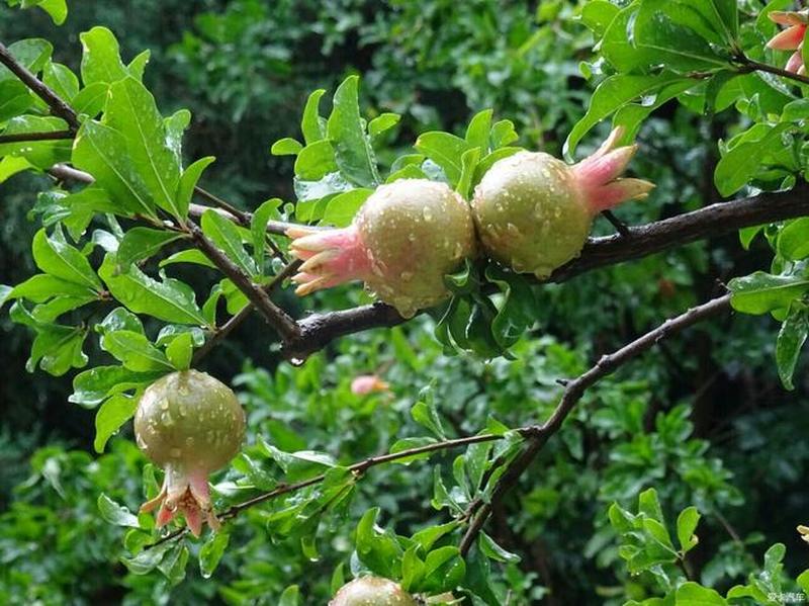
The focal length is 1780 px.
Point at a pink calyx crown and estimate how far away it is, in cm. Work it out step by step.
Pixel: (609, 175)
Endpoints: (606, 209), (615, 128)
Span in the image = sqrt((615 - 606)^2 + (209 - 128)^2) = 81 px
True span ≈ 2.7 cm
Depth = focal length * true span / span in the image = 1780 * 2.7 / 81 = 59.3 cm
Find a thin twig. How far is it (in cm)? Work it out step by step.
Pixel: (353, 467)
Endpoints: (147, 546), (499, 434)
Span in the image = sqrt((499 - 147)^2 + (546 - 434)^2) = 369 px
True span ≈ 14.8 cm
Depth = focal length * true span / span in the image = 1780 * 14.8 / 369 = 71.4 cm
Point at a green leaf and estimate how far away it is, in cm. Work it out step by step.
Pixel: (146, 142)
Endpoints: (119, 81), (181, 222)
Span in the image = sqrt((181 - 119)^2 + (222 - 81)^2) = 154 px
True span ≈ 5.1 cm
Depth = focal length * true span / span in the image = 1780 * 5.1 / 154 = 58.9 cm
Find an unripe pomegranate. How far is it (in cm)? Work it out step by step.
Pixel: (392, 246)
Endpoints: (293, 278), (473, 226)
Span in the image = sqrt((473 - 293)^2 + (278 - 226)^2) = 187 px
True span ≈ 6.0 cm
Depth = focal length * true span / span in the image = 1780 * 6.0 / 187 = 57.1 cm
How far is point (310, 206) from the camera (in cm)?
67.4
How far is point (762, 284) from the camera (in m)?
0.633
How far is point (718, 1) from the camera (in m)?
0.578
